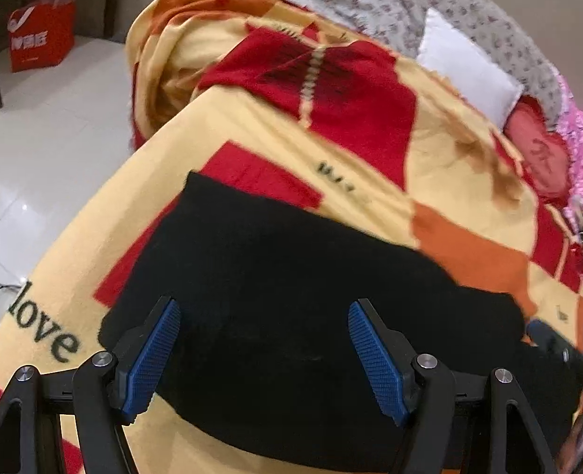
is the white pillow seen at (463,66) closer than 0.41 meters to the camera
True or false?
false
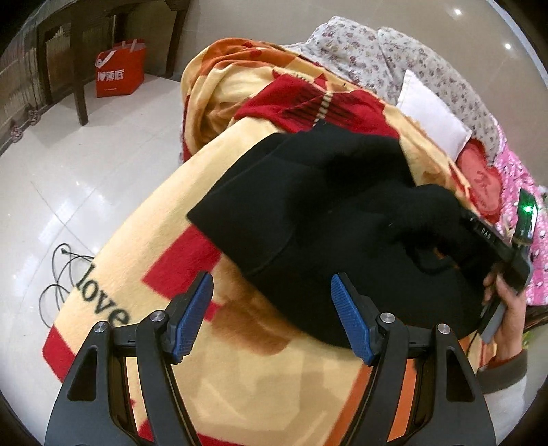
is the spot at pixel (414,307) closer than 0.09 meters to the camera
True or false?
false
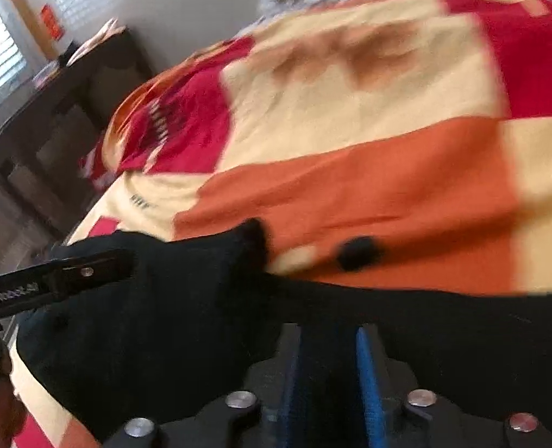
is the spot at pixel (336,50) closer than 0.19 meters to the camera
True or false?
false
